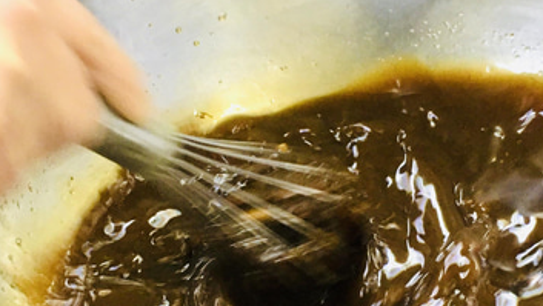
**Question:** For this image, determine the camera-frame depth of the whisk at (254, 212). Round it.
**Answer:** Estimated at 53 cm.

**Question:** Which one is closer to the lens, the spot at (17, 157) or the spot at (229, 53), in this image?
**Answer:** I'd say the spot at (17, 157).

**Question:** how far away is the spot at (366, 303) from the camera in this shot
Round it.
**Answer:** 57 cm.

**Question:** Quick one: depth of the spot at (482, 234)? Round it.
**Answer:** About 58 cm.

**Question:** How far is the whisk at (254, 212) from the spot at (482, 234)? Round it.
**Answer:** My estimate is 12 cm.

